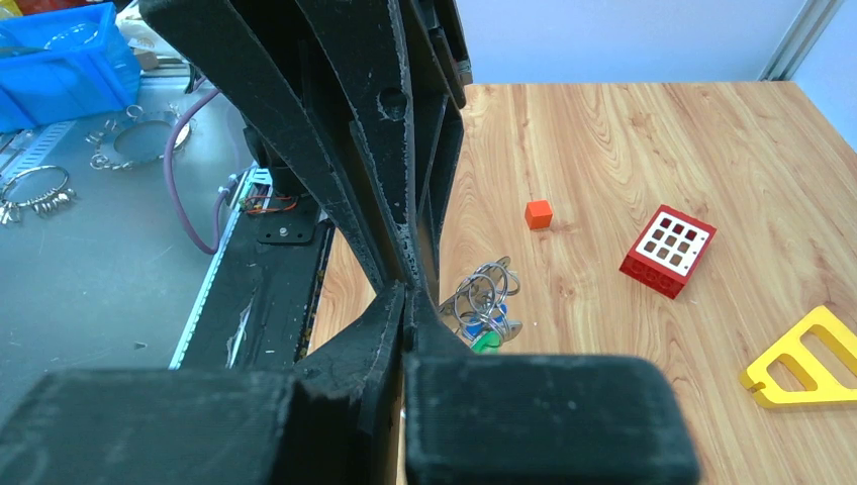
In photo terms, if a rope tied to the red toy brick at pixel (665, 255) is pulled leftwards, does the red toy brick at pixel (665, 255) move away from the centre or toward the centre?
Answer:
Toward the centre.
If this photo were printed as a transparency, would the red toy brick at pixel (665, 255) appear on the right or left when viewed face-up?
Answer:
Right.
